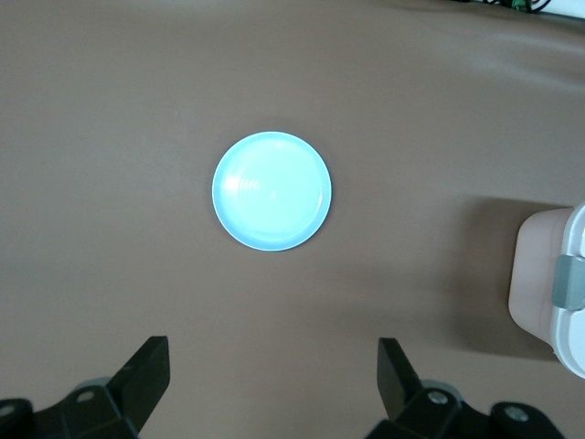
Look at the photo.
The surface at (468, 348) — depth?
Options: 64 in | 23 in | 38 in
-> 23 in
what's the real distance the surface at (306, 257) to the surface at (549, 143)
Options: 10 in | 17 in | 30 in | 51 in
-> 17 in
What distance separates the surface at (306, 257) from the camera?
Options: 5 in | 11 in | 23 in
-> 23 in
